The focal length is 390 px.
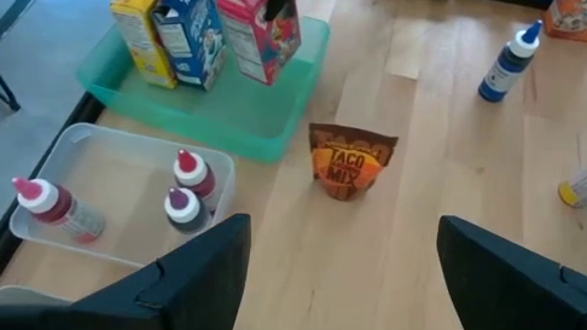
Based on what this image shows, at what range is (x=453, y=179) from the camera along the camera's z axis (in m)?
0.452

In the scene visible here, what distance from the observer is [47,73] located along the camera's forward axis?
162.3cm

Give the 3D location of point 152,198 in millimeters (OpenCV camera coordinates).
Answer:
(-158, 38, 445)

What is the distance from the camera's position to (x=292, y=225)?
1.411 ft

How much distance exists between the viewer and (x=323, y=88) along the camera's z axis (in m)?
0.516

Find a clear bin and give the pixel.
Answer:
[98, 149]

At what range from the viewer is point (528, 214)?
1.414 feet

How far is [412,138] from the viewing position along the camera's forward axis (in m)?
0.479

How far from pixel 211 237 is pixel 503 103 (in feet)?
1.696

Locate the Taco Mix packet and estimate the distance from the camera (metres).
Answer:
(348,165), 0.384 metres

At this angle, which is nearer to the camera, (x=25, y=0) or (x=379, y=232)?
(x=379, y=232)

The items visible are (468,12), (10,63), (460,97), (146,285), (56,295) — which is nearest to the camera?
(146,285)

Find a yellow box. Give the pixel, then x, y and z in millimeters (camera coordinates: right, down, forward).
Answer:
(139,12), at (-160, -158, 409)

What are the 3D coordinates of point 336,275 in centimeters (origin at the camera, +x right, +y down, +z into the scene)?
(4.5, 11.4, 40.4)

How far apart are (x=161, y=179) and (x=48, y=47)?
1.606 metres

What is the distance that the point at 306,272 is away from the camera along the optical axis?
1.332ft

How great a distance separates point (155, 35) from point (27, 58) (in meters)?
1.584

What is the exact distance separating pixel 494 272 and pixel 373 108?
1.438ft

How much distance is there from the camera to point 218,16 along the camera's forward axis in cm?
48.1
